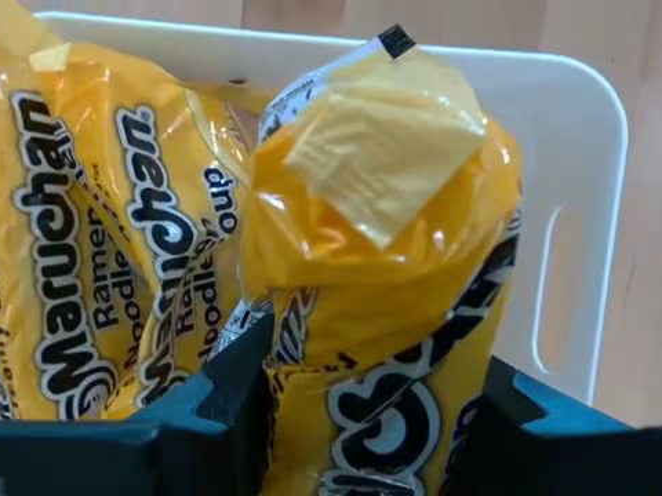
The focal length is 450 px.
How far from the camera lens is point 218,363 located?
2.96 inches

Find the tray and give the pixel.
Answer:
[571, 179]

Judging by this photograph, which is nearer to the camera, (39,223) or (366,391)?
(366,391)

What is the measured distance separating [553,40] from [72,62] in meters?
0.20

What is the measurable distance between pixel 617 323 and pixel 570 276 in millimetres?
32

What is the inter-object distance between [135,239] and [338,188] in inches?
2.71

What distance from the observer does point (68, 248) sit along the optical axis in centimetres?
11.6

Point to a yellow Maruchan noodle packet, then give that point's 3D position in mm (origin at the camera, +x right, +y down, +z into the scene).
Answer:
(385, 207), at (7, -6, 62)

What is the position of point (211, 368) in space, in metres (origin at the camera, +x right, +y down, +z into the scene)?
(-0.020, 0.020, 0.073)

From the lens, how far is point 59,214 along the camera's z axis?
0.12m

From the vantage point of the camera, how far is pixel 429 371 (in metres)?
0.07

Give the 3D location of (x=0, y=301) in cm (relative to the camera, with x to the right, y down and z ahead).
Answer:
(-8.5, 1.4, 10.7)

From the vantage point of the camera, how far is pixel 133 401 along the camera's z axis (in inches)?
4.47

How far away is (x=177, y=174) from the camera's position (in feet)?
0.40

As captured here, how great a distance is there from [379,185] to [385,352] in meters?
0.02

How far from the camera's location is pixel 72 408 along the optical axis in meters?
0.12

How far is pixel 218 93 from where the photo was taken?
0.486ft

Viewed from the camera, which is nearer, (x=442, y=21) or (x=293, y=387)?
(x=293, y=387)

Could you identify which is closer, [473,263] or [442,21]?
[473,263]
